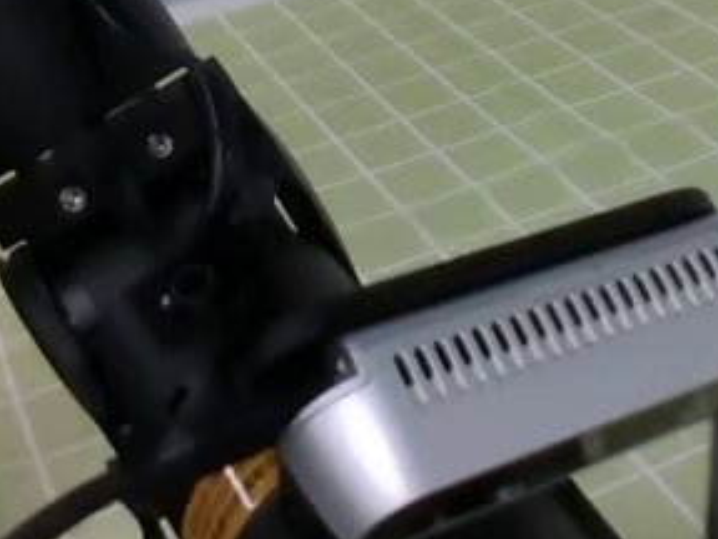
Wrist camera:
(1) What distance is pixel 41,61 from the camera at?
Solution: Approximately 32.9 centimetres.
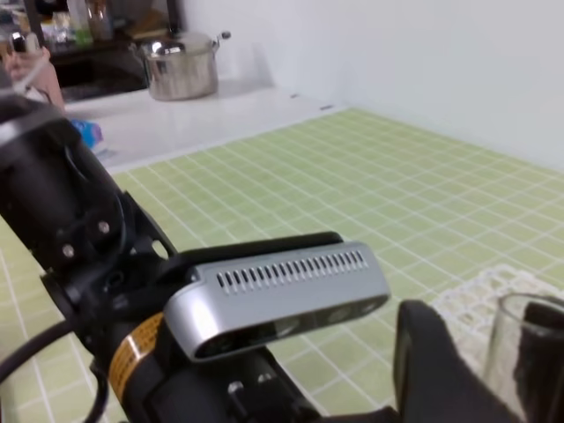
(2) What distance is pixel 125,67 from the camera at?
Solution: Approximately 229.2 centimetres.
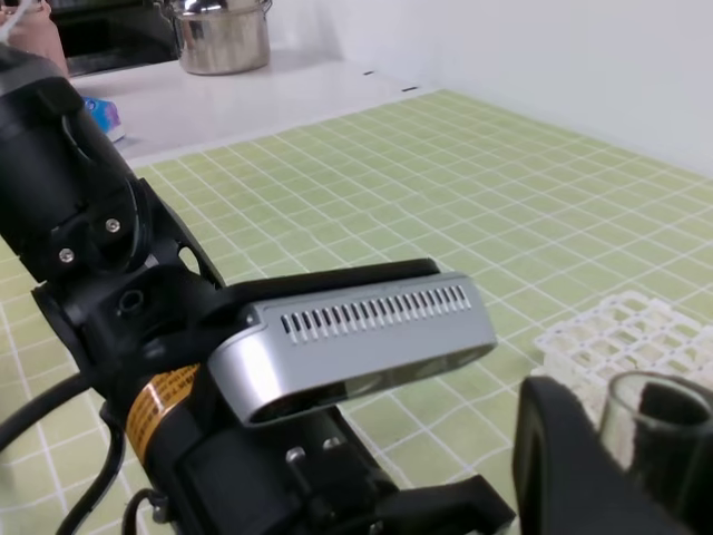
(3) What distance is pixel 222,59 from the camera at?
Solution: Approximately 141.0 centimetres.
